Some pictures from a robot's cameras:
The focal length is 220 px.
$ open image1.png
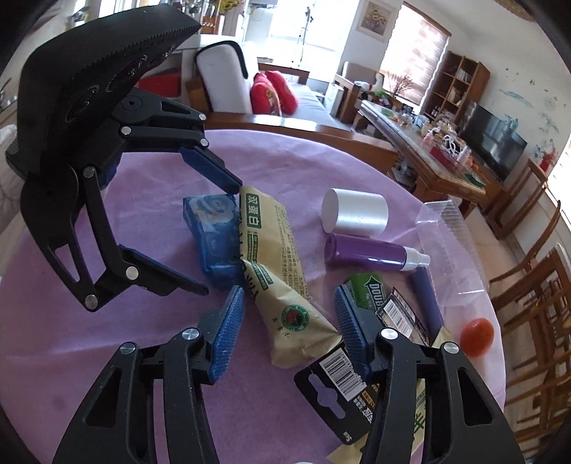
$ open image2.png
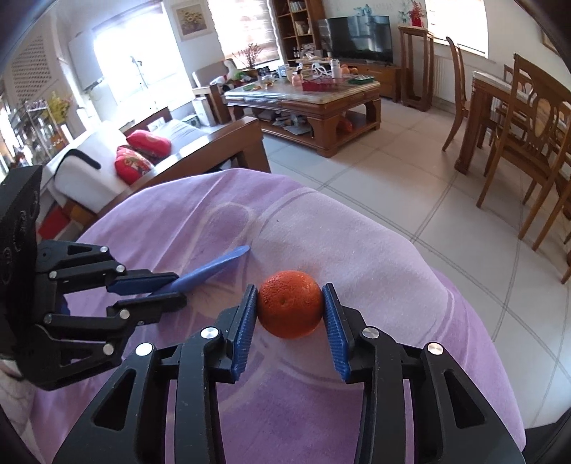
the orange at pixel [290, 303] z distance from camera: 4 inches
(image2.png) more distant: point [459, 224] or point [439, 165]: point [439, 165]
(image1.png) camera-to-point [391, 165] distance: 33 inches
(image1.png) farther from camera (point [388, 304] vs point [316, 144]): point [316, 144]
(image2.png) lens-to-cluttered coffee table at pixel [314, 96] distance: 49 inches
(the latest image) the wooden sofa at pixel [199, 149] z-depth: 29 inches
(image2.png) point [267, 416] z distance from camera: 4 inches
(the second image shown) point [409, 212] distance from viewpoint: 42 inches
